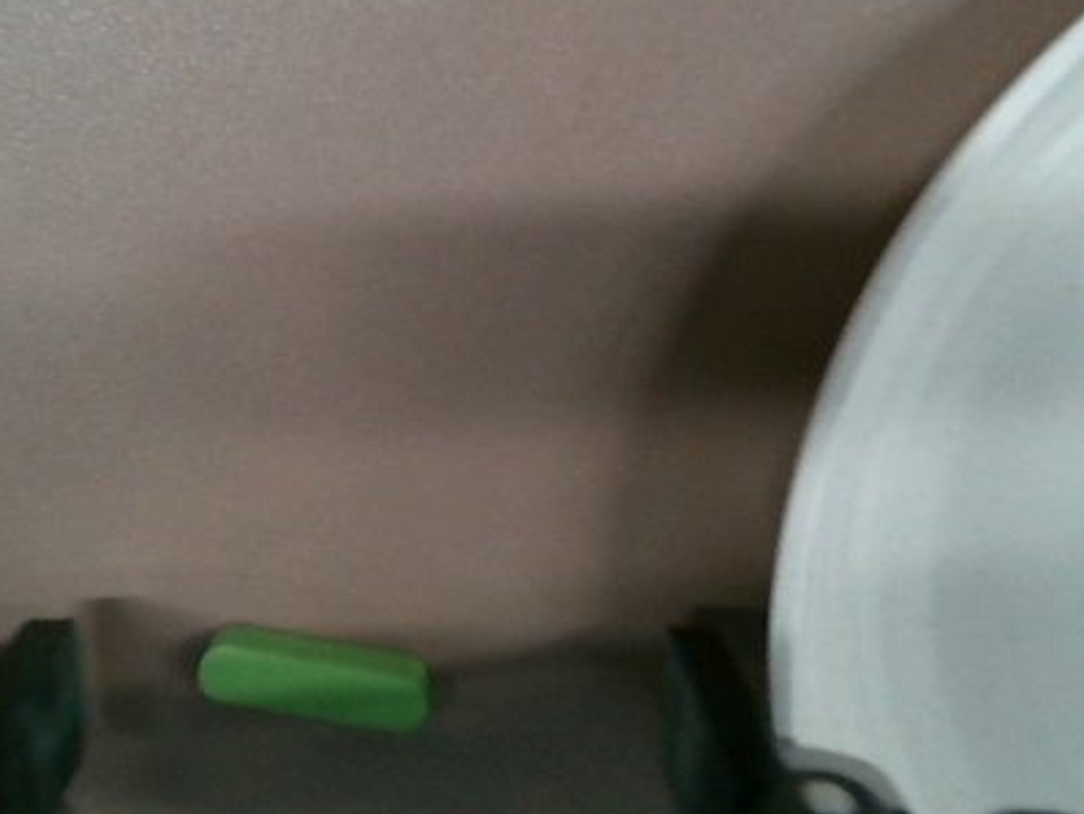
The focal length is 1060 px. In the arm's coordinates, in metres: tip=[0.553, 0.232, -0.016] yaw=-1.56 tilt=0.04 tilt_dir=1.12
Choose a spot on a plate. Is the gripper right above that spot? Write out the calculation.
Plate: at (1047, 594)
Where the gripper would land: (381, 657)
Gap right in the image ~ 0.094 m
Gap up in the image ~ 0.016 m
Image right, in the arm's axes = (cos(yaw), sin(yaw)) = (cos(-1.56), sin(-1.56)) = (0.011, -1.000)
Image up, in the arm's axes = (-sin(yaw), cos(yaw)) = (1.000, 0.011)
Move = gap right * image right + gap up * image up = 0.094 * (0.011, -1.000) + 0.016 * (1.000, 0.011) = (0.017, -0.094) m
Target = tip + move = (0.553, 0.232) + (0.017, -0.094) = (0.570, 0.138) m
Distance to move = sqrt(0.017**2 + (-0.094)**2) = 0.096 m
Lined up (within 0.02 m)? 0.096 >= 0.02, so no
